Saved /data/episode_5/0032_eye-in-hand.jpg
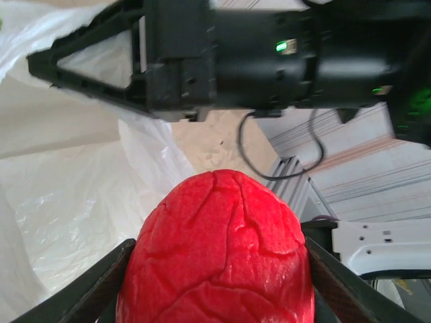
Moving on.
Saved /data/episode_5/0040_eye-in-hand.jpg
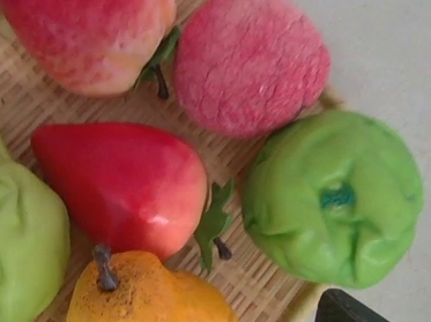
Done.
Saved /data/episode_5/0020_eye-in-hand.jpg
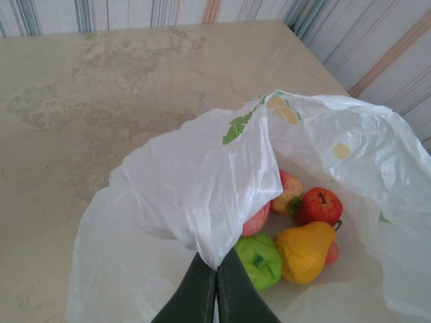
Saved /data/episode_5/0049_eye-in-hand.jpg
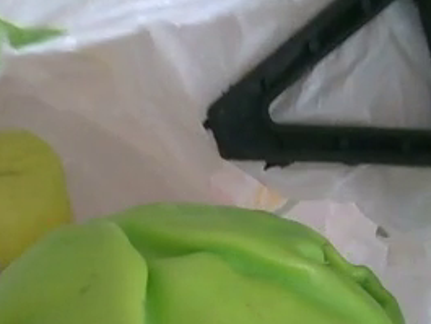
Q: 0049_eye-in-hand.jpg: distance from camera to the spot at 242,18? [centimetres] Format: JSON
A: {"value_cm": 15.8}
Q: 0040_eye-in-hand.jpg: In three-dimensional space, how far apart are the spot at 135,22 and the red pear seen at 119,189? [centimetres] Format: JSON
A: {"value_cm": 6.0}
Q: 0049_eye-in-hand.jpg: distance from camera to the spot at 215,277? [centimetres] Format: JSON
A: {"value_cm": 7.5}
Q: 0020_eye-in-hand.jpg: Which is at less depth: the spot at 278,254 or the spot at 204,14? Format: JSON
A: {"value": "spot at 278,254"}
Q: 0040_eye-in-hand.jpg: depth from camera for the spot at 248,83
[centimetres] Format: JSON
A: {"value_cm": 16.5}
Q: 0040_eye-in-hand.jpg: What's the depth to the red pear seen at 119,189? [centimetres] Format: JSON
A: {"value_cm": 15.2}
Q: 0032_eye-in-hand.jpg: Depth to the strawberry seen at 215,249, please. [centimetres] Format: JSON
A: {"value_cm": 7.0}
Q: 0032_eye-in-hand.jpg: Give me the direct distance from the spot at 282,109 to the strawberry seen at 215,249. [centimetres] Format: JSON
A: {"value_cm": 11.0}
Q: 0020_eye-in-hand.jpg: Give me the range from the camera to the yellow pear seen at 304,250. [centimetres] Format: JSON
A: {"value_cm": 30.6}
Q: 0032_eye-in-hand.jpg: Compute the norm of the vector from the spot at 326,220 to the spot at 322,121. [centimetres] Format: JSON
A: {"value_cm": 30.5}
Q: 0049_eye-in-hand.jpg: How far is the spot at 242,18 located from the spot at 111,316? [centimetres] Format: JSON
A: {"value_cm": 10.5}
